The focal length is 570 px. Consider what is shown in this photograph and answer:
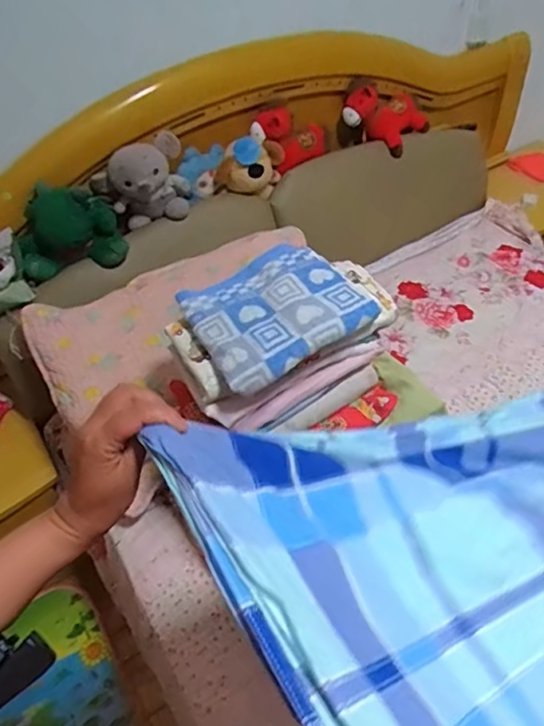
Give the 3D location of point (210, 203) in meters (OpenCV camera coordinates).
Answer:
(-0.160, -0.415, 1.475)

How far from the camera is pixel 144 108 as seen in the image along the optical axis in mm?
1295

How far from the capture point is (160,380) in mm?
1100

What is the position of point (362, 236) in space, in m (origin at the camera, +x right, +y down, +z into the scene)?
(0.280, -0.391, 1.757)

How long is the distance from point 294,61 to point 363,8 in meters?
0.32

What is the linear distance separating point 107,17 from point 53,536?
3.375 ft

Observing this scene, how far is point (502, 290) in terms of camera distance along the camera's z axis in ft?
5.31

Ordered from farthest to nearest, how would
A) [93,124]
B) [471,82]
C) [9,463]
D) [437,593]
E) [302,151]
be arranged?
[471,82]
[302,151]
[9,463]
[93,124]
[437,593]

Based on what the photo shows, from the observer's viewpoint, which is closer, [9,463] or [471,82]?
[9,463]

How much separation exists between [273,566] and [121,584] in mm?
989

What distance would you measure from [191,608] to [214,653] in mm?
99

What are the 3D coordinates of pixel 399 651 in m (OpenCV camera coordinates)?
(0.100, 0.226, 0.445)

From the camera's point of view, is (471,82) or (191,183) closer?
(191,183)

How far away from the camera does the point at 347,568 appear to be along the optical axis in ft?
1.56

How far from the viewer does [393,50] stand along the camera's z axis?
1.63 m

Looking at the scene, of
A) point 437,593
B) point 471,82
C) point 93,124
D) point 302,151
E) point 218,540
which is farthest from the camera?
point 471,82

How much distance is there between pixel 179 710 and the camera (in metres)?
0.97

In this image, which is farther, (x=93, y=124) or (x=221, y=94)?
(x=221, y=94)

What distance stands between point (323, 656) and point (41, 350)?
1003 mm

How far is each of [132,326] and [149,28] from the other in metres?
0.65

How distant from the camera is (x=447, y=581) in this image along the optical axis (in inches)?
20.85

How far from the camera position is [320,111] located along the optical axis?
1540 mm

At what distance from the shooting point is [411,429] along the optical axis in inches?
29.40
